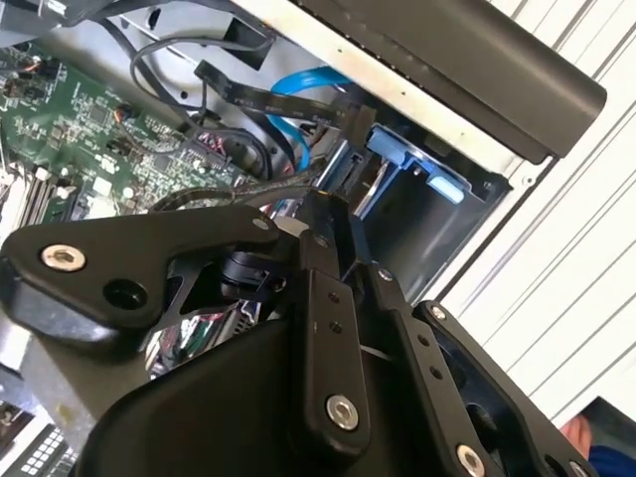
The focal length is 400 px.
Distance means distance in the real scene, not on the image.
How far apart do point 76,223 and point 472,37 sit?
0.142 m

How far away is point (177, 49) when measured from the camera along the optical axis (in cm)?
21.4

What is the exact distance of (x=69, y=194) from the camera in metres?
0.319

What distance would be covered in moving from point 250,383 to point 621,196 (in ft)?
1.170

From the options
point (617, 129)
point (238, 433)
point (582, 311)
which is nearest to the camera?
point (238, 433)

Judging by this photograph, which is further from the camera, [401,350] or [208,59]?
[208,59]

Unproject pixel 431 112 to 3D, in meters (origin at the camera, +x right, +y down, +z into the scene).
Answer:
(0.044, -0.047, 0.150)

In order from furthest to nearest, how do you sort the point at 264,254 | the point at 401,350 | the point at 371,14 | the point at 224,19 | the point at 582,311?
the point at 582,311 > the point at 224,19 > the point at 371,14 > the point at 264,254 > the point at 401,350

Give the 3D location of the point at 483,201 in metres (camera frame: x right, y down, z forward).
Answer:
(0.075, -0.016, 0.176)

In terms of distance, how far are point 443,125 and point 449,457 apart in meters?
0.121

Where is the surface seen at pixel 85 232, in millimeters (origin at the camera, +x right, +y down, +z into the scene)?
(-45, -1, 77)

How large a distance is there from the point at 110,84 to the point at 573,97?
315mm

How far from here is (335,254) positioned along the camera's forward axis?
0.404 feet

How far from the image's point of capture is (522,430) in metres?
0.085

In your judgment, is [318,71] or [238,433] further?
[318,71]

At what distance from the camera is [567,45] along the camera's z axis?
0.917 feet

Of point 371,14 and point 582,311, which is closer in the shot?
point 371,14

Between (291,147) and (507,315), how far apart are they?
10.41 inches

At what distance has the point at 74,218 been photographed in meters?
0.338

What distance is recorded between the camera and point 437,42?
0.466 ft

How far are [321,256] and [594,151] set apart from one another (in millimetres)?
293

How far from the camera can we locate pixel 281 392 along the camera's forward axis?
0.072 metres

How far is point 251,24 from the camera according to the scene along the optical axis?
7.61 inches
